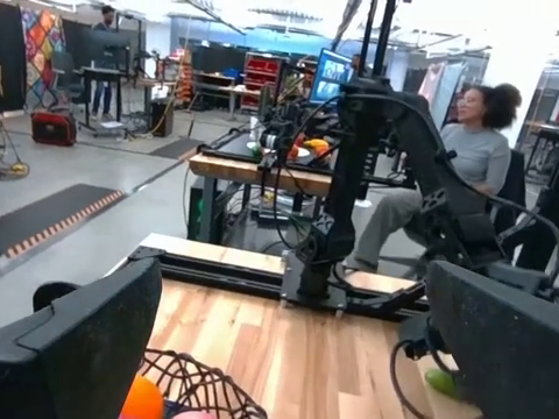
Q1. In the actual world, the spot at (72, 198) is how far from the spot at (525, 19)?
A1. approximately 5215 millimeters

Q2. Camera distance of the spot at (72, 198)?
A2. approximately 3305 millimeters

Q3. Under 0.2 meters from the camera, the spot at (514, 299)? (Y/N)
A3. Y

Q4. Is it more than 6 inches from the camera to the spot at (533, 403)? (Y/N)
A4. N

